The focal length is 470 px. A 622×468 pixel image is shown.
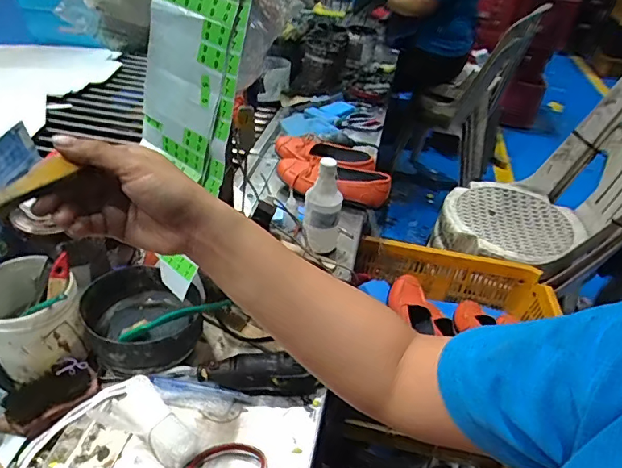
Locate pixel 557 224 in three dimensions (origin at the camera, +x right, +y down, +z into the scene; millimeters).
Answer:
(713, -27, 1351)

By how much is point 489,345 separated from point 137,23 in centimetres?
42.8

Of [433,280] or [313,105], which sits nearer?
[433,280]

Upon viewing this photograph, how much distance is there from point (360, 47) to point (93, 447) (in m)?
1.512

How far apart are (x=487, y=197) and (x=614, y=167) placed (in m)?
0.355

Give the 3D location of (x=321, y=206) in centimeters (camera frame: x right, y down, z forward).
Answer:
(1.8, -5.0, 83.3)

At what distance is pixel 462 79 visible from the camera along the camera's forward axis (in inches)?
99.66

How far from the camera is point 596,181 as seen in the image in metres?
1.423

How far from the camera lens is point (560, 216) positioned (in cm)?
137.2

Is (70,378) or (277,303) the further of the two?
(70,378)

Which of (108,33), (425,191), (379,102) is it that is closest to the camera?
(108,33)

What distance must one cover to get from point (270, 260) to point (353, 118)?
3.729 feet

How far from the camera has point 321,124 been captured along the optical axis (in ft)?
4.257

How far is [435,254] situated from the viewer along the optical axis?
113.6cm

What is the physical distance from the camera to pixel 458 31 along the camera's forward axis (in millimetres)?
2407

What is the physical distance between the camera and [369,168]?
1.058 m

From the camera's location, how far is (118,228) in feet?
1.107

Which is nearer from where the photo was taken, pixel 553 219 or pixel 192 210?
pixel 192 210

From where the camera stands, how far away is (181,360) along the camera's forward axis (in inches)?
25.87

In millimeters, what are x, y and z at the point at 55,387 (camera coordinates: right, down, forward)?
(-320, 192, 583)

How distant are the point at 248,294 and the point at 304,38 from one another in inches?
51.98

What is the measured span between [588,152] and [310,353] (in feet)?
4.521

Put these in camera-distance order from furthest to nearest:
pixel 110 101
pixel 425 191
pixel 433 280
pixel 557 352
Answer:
1. pixel 425 191
2. pixel 110 101
3. pixel 433 280
4. pixel 557 352
